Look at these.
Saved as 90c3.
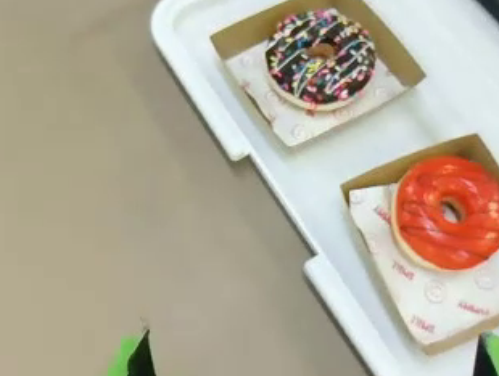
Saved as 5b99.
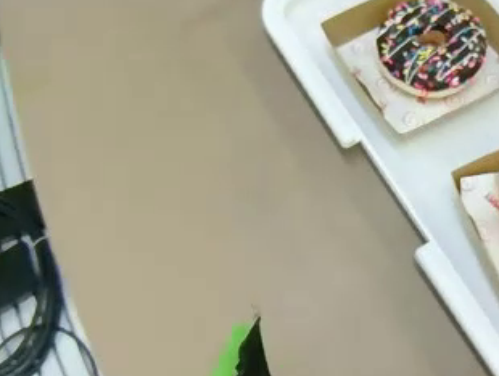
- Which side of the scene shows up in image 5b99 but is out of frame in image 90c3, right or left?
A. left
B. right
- A.
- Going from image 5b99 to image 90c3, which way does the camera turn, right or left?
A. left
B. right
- B.
